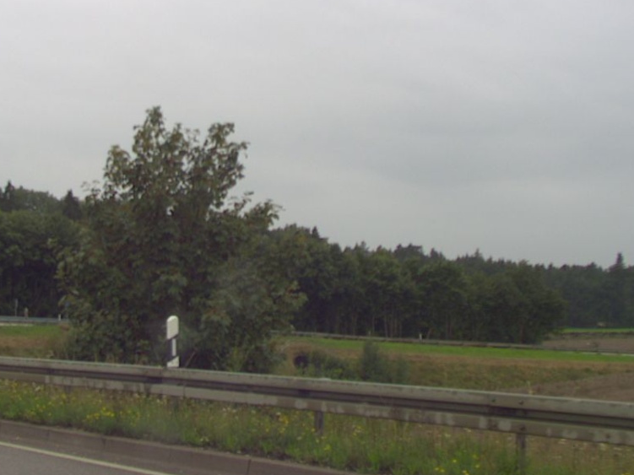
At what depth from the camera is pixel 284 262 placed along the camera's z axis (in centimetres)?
1509

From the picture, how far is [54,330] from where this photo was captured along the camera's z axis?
7640 cm

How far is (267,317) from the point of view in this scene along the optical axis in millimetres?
14007

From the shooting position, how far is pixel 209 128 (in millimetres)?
15673

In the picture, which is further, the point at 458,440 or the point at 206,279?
the point at 206,279

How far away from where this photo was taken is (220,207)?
16.8 meters

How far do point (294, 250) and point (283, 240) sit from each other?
0.26 meters

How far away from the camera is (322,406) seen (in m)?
7.85

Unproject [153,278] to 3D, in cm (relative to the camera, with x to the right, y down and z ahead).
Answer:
(-292, 71, 1489)

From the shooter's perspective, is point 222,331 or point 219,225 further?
point 219,225

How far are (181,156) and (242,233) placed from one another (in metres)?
1.72

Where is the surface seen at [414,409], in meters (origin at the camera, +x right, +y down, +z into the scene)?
(0.81, 1.42, 7.33)

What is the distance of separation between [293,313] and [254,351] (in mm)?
974

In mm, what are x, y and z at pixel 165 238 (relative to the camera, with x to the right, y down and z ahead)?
(-2631, 5, 14610)

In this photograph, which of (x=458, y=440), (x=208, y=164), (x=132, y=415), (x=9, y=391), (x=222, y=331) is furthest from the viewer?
(x=208, y=164)

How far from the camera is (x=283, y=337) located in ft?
49.0

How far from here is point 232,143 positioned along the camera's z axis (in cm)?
1605

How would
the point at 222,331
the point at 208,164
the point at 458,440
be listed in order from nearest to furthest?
the point at 222,331, the point at 458,440, the point at 208,164

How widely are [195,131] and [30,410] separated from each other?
722 centimetres

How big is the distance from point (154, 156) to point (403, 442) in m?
6.32

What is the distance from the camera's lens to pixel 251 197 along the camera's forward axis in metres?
15.1

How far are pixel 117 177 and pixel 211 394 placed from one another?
7.23 meters

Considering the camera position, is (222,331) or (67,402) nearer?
(67,402)
